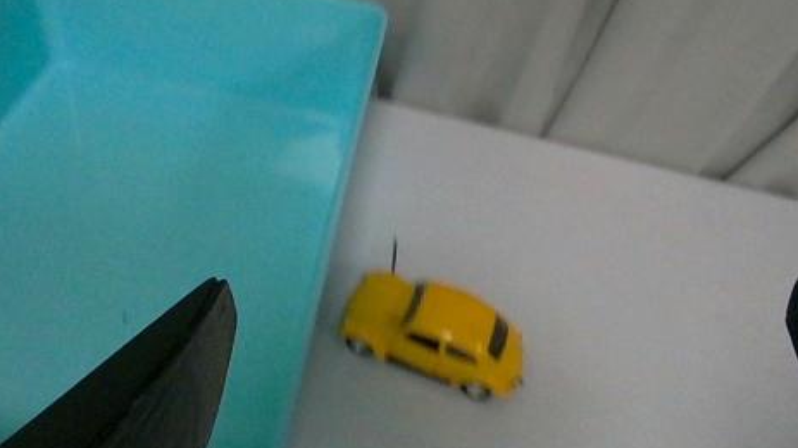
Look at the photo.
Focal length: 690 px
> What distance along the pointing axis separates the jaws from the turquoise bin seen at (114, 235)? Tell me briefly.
I'd say 24.2 cm.
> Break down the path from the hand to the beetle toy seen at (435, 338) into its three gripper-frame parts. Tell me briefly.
1.1 cm left, 20.5 cm down and 18.6 cm forward, gripper frame.
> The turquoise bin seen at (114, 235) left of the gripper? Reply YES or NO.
YES
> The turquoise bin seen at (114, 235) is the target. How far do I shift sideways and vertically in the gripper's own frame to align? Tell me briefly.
You'd move 19.8 cm left and 18.0 cm down.
